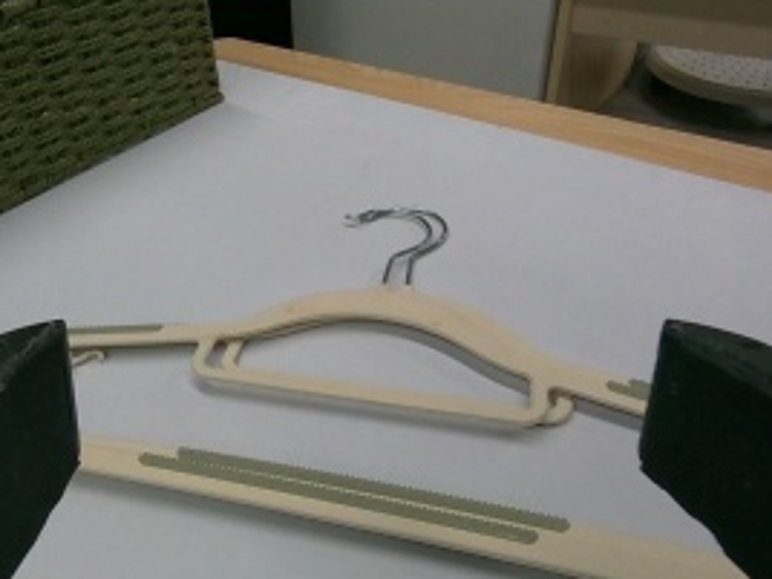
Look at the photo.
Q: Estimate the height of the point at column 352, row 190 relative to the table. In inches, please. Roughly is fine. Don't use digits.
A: zero inches
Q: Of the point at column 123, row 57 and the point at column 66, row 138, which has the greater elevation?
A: the point at column 123, row 57
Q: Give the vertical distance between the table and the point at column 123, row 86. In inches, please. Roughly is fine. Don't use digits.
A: two inches
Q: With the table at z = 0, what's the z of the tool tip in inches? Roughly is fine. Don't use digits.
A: five inches
